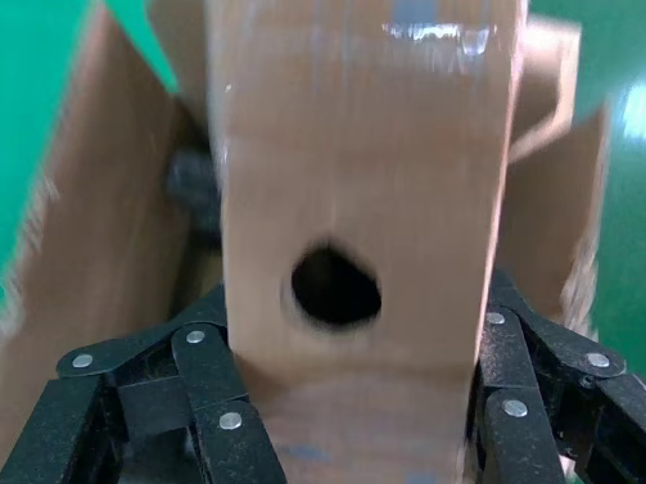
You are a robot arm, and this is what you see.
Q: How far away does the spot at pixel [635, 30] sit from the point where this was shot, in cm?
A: It's roughly 53.0 centimetres from the lens.
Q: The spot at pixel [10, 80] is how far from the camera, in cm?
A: I'd say 50.8 centimetres.
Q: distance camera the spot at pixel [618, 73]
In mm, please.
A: Roughly 529 millimetres.
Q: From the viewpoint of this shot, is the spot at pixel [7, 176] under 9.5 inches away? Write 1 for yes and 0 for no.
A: 0
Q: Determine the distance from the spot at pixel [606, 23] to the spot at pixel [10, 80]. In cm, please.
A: approx 55.8 centimetres
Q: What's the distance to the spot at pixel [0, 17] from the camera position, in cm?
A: Approximately 50.7 centimetres.
